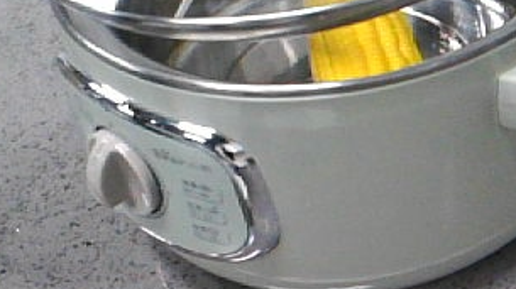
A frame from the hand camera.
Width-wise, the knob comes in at 3.5cm.
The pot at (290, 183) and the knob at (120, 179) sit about 7.2cm from each other.
